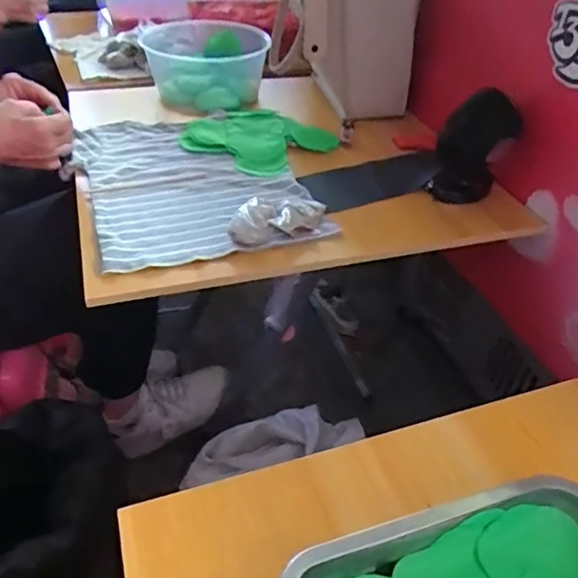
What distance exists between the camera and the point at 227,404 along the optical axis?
1036 millimetres

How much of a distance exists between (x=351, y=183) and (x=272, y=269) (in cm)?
27.7

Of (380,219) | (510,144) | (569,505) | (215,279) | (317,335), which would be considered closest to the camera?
(569,505)

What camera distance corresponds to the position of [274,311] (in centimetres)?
90.8

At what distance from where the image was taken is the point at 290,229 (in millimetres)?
697

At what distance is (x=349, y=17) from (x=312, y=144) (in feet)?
1.137

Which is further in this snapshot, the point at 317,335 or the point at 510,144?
the point at 317,335

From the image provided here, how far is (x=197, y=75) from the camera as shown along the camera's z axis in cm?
118.9

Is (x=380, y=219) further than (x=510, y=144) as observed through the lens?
No

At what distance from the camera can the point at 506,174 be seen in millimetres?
870

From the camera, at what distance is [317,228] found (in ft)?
2.364

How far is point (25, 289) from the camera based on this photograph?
830 mm

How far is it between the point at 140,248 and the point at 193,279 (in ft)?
0.295

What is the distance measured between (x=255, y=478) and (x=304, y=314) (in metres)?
0.526

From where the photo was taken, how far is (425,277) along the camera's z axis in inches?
57.12

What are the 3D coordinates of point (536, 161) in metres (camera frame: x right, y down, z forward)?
(0.382, -0.197, 0.840)

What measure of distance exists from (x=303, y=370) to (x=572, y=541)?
2.661 feet

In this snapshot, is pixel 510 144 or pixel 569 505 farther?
pixel 510 144

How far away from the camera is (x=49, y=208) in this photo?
2.781 feet

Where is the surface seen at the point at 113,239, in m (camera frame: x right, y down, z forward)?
(-0.217, -0.062, 0.676)

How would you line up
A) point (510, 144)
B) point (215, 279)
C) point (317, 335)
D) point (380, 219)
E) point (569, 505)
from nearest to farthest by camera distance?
point (569, 505)
point (215, 279)
point (380, 219)
point (510, 144)
point (317, 335)

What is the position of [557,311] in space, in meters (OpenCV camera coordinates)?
(0.404, 0.034, 0.819)

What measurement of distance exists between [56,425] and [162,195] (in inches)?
13.82
